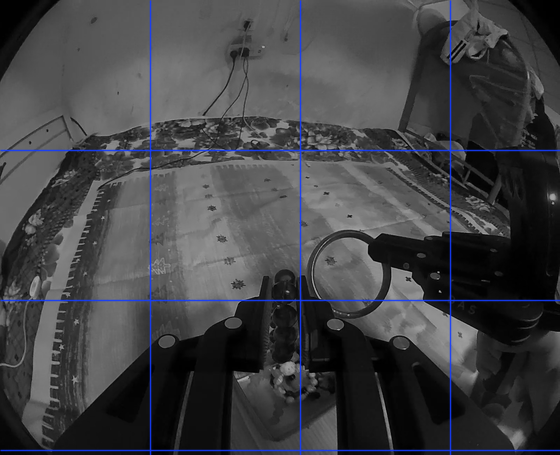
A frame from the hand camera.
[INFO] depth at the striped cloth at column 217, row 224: 45.4 cm.
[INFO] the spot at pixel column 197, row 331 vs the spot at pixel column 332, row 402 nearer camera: The spot at pixel column 332, row 402.
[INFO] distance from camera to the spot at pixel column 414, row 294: 36.7 cm.
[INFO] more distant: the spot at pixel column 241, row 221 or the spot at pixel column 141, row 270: The spot at pixel column 241, row 221.
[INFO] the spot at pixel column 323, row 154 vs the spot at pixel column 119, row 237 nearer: The spot at pixel column 119, row 237.
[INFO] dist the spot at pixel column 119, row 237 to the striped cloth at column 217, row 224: 23.0 cm.
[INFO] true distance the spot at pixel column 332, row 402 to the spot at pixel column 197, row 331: 20.6 cm.
